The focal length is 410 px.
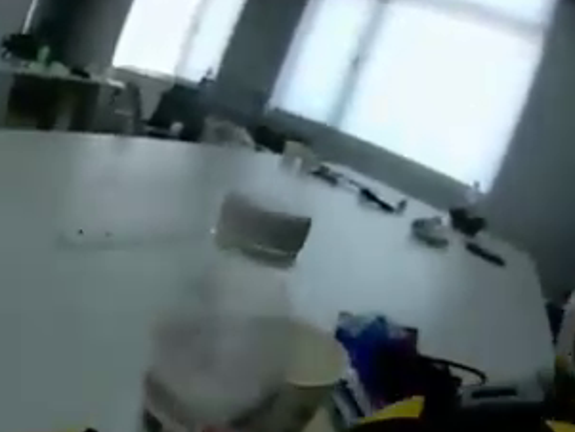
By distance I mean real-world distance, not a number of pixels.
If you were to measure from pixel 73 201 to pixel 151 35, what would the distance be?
13.065 feet

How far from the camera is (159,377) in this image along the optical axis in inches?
5.46

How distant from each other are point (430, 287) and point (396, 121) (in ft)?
6.98

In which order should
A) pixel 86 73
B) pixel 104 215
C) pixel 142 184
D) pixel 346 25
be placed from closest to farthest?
pixel 104 215 < pixel 142 184 < pixel 346 25 < pixel 86 73

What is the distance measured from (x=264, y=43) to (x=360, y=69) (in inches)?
35.14

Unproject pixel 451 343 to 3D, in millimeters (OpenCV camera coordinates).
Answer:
(225, 170, 502)

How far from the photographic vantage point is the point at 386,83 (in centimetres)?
265.4

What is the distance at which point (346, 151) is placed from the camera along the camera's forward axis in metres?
2.83

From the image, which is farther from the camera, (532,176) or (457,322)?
(532,176)

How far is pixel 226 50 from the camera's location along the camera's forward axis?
3.35 m

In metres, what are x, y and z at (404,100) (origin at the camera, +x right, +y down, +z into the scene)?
(0.777, -0.796, 2.601)

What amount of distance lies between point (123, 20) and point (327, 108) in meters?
2.86

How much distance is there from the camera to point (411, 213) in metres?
1.50

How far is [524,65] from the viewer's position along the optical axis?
2.16 metres

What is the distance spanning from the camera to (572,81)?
199.3 centimetres

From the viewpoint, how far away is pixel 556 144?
2.08 m

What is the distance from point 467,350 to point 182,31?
154.82 inches

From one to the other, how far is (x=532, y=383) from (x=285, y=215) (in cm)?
16.8

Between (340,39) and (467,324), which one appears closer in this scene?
(467,324)

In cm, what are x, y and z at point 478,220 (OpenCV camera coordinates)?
(80.6, 0.6, 158.6)

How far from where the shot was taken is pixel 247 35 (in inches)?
126.99

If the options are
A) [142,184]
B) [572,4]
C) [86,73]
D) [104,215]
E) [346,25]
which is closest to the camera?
[104,215]

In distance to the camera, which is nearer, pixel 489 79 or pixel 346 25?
pixel 489 79
